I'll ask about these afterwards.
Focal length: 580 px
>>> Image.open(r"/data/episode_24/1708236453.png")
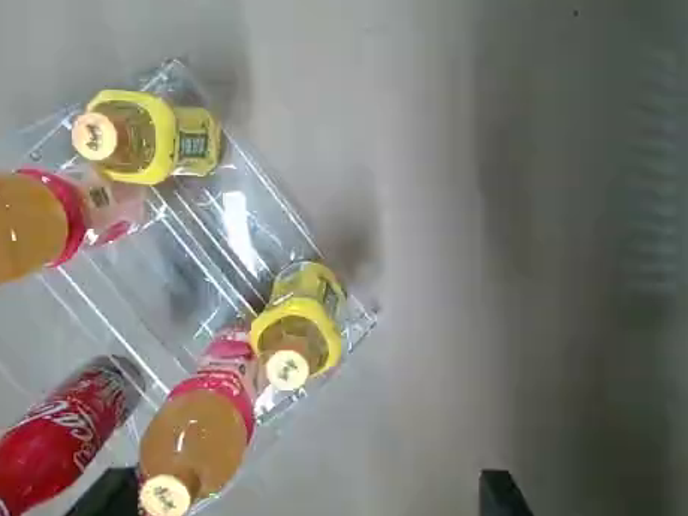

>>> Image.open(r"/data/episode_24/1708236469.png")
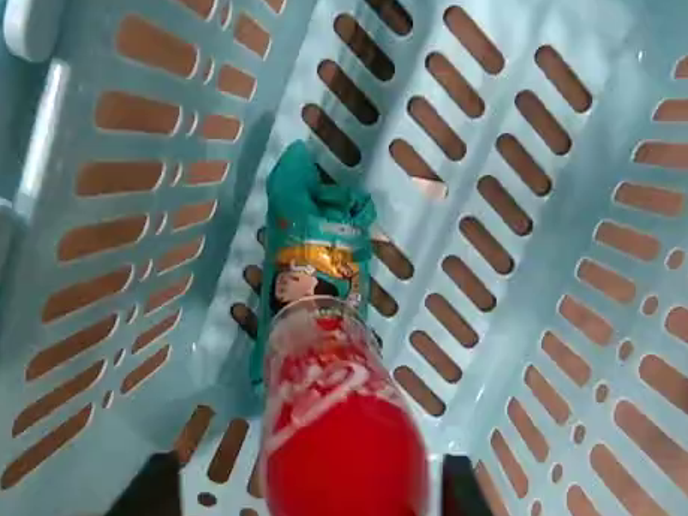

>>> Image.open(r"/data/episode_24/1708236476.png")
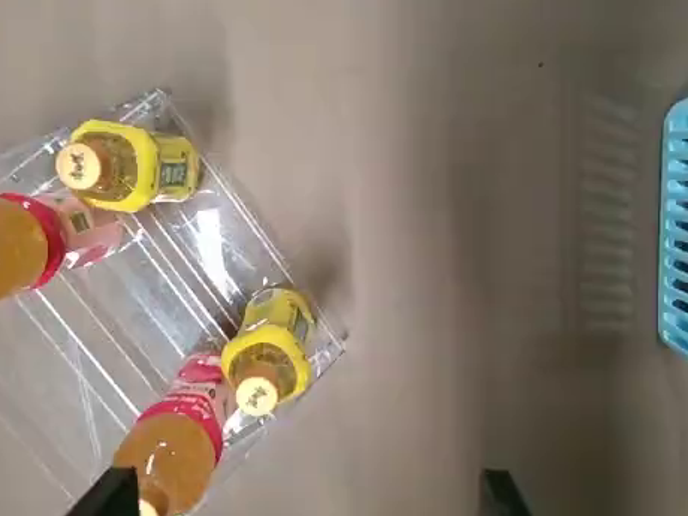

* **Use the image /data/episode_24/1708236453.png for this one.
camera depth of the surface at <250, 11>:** 544 millimetres
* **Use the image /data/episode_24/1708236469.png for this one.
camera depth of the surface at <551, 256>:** 292 millimetres
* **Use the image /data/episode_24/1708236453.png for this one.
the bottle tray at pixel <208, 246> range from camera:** 584 millimetres
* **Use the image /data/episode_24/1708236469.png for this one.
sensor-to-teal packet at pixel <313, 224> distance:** 243 millimetres
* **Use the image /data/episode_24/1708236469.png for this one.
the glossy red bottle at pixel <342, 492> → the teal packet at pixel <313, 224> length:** 135 millimetres
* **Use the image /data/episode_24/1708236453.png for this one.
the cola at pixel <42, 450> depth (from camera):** 328 millimetres
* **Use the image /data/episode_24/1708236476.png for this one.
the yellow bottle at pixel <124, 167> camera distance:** 392 millimetres
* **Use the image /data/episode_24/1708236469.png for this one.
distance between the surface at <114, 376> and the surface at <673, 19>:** 281 millimetres
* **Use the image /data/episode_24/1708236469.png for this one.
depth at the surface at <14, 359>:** 153 millimetres
